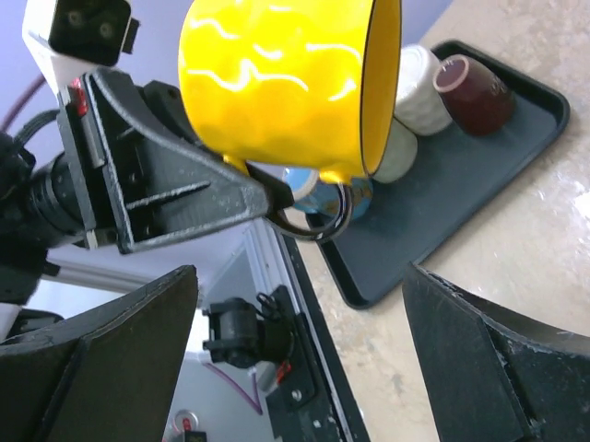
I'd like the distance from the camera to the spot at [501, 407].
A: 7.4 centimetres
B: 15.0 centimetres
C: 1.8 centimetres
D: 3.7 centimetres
A
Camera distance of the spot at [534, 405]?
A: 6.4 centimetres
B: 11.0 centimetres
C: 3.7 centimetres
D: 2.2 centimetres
A
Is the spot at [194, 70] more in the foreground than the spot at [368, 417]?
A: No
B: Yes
B
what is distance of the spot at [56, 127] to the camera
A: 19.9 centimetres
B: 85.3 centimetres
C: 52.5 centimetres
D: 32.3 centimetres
C
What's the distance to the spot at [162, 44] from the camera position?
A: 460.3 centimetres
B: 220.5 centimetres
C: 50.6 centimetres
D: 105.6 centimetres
C
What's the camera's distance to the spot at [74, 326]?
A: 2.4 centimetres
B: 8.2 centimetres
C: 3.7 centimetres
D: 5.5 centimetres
B
